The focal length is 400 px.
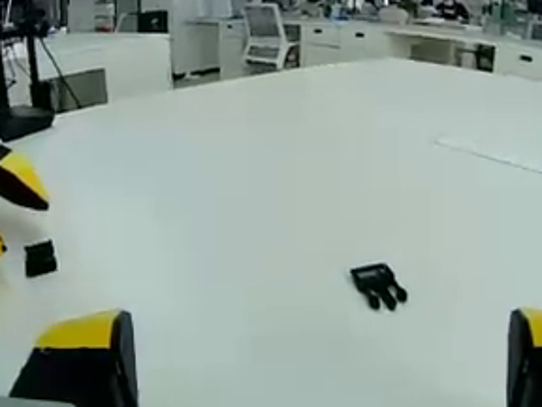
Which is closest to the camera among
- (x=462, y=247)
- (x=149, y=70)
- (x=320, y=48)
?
(x=462, y=247)

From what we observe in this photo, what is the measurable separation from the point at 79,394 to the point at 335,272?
0.151 meters

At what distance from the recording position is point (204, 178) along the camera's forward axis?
1.038 ft

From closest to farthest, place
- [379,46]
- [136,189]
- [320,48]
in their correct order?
[136,189]
[379,46]
[320,48]

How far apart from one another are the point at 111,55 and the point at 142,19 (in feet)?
11.549

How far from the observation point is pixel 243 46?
12.079 feet

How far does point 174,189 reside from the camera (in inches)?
11.82

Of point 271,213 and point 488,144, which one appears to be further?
point 488,144

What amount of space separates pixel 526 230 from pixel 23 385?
267 mm

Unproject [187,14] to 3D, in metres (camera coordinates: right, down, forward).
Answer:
(-1.161, -2.421, 4.711)

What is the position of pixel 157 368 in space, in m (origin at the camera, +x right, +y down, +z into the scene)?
(-0.048, 0.069, 0.151)

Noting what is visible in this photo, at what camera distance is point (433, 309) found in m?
0.172

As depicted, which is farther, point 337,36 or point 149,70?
point 337,36

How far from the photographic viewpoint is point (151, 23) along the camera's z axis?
15.811 feet

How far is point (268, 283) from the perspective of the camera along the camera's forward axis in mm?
200

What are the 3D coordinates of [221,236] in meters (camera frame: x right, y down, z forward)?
(-0.030, 0.020, 0.240)

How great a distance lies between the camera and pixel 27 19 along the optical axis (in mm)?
1261

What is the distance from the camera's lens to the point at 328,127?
429mm

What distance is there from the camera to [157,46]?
1.957 meters

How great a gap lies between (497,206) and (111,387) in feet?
0.862

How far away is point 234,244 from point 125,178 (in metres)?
0.141

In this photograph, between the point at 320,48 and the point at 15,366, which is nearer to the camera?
the point at 15,366

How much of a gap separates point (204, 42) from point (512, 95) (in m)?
4.910
